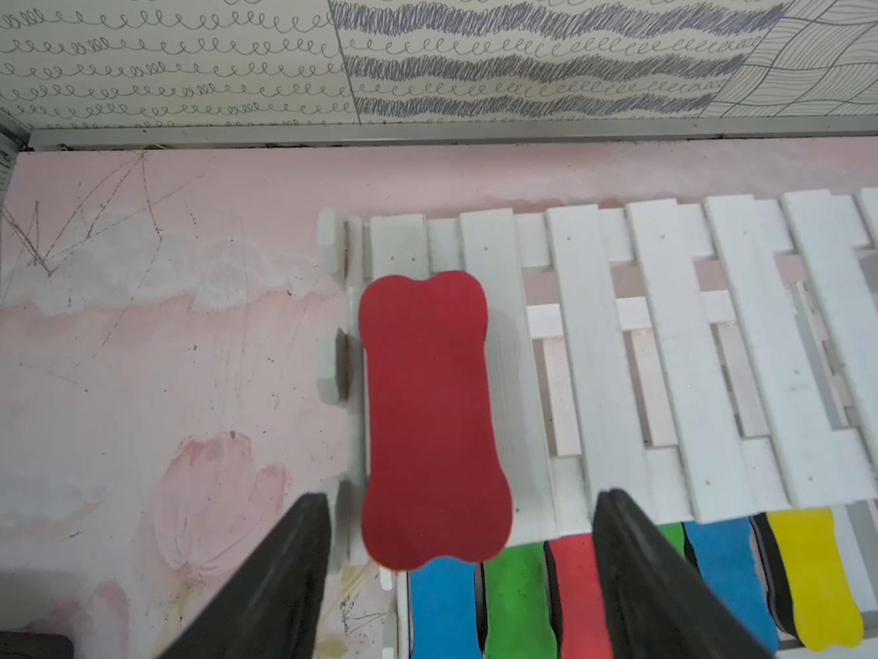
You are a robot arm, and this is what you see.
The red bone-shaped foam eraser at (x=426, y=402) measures 1.3 in across.
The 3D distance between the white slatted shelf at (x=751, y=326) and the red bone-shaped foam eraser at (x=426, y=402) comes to 4.5 in.
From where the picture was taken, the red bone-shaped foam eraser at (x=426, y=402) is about 4.6 in away.
